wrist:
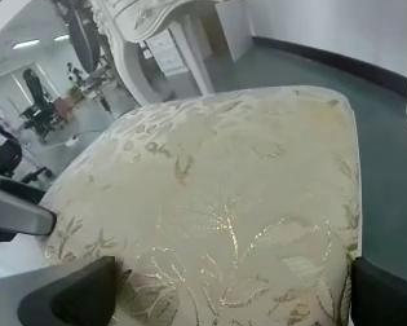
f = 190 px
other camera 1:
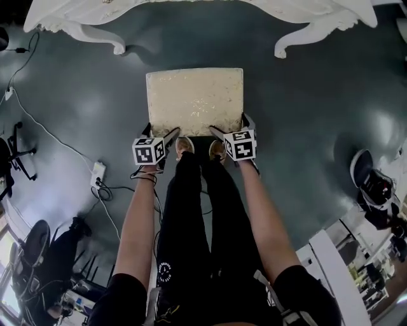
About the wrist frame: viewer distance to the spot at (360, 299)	5.6cm
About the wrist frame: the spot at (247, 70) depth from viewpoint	148.2cm
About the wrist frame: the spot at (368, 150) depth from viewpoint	55.8cm
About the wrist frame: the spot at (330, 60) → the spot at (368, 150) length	84.0cm
